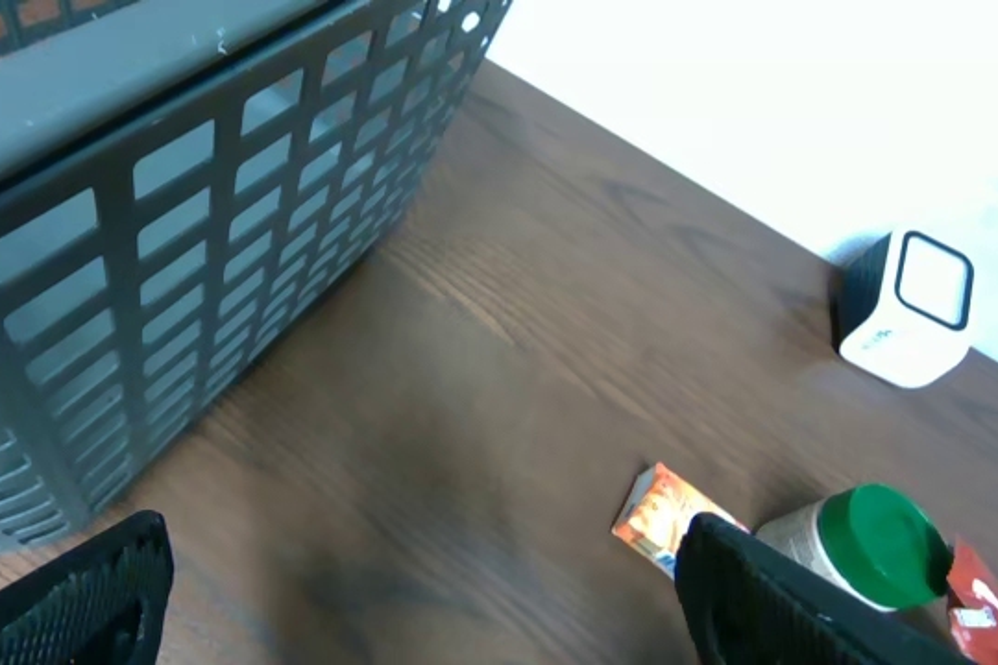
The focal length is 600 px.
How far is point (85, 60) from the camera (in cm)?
9.0
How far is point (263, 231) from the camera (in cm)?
21.3
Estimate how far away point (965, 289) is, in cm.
52.0
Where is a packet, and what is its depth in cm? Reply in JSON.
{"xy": [666, 514], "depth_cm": 36.3}
